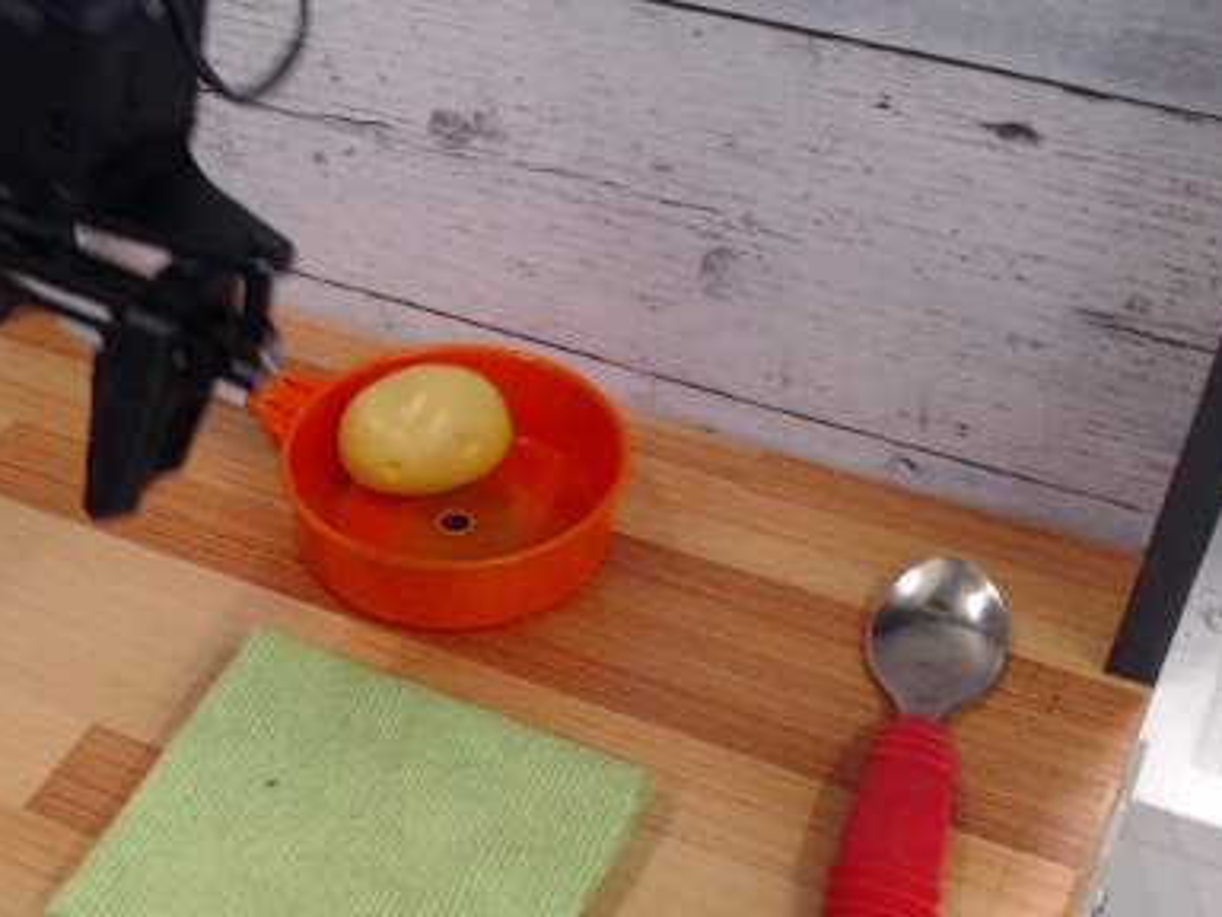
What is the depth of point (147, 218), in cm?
35.4
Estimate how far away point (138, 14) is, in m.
0.344
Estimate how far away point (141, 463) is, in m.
0.379
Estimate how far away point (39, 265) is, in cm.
37.2
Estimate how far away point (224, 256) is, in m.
0.350
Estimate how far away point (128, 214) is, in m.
0.354
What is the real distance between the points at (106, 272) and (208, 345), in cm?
2.6
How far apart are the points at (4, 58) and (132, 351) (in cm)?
5.6
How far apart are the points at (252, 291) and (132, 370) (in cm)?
2.8
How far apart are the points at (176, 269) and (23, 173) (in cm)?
3.3
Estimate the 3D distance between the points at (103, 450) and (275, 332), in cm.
4.2
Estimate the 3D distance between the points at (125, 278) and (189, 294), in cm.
1.9
